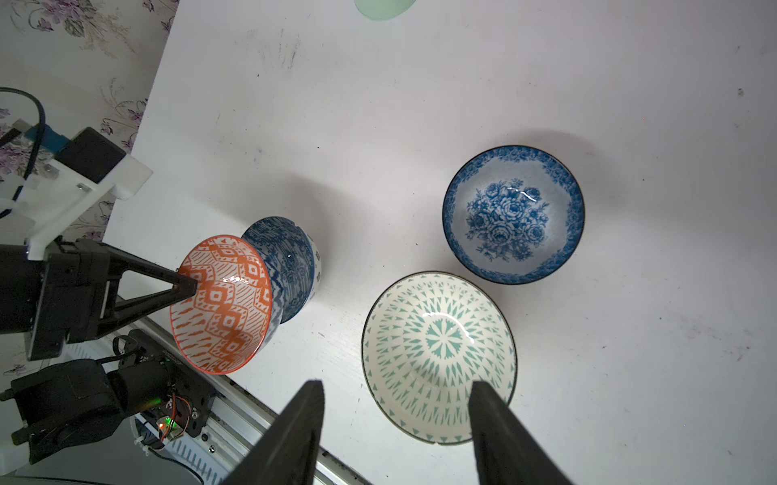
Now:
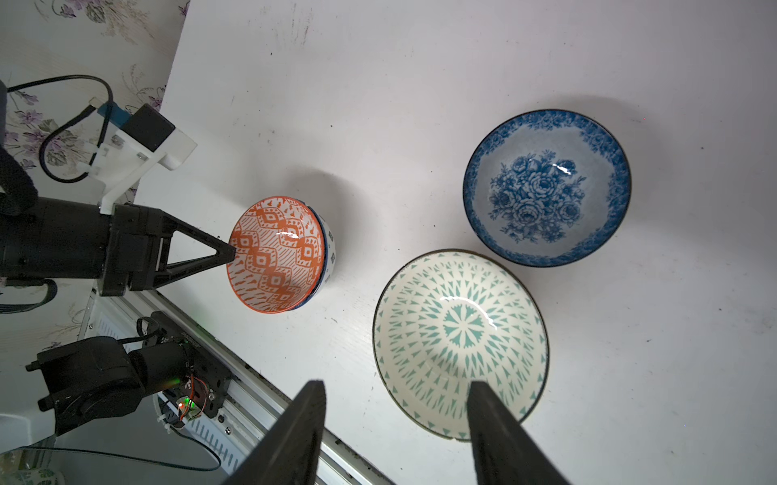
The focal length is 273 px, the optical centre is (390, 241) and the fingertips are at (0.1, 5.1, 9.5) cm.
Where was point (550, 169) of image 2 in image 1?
[519, 195]
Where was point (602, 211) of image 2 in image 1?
[562, 234]
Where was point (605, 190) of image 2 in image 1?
[564, 216]
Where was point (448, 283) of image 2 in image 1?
[429, 299]
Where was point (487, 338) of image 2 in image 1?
[465, 349]
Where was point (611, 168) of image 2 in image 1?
[568, 197]
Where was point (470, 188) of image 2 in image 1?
[449, 212]
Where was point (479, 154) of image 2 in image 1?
[456, 182]
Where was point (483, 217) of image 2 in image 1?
[461, 238]
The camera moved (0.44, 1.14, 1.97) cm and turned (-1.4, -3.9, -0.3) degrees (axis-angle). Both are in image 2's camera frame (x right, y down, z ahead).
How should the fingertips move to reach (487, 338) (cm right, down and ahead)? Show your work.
Match in image 1: (465, 349)
Lens distortion: small
With the camera's turn undone = (465, 349) rotated by (1.4, 3.9, 0.3) degrees = (484, 344)
Disparity in y = 344 - 338 = 6 px, too small to triangulate
Depth by eye ≈ 21.8 cm
Right of the camera ≈ 7.8 cm
Down from the camera ≈ 7.3 cm
Offset = (right, down, depth) - fingertips = (7.8, 7.3, 21.8) - (0.1, 5.1, 9.5) = (7.7, 2.2, 12.3) cm
Between the fingers? no
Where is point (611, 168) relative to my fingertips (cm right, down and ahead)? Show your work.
Match in image 1: (568, 197)
Lens distortion: small
With the camera's turn undone = (568, 197) rotated by (1.4, 3.9, 0.3) degrees = (597, 189)
Disparity in y = 189 - 168 = 21 px
Pixels from centre = 189 - 241 = -52 px
Depth = (focal length × move down - pixels from centre × move ahead) / disparity = (273 × 1.14 - (-52) × 1.97) / 21 = (311.22 - (-102.44)) / 21 = 413.66 / 21 = 19.7 cm
Right of the camera ≈ 16.0 cm
Down from the camera ≈ -4.9 cm
Offset = (right, down, depth) - fingertips = (16.0, -4.9, 19.7) - (0.1, 5.1, 9.5) = (15.9, -10.0, 10.2) cm
Between the fingers? no
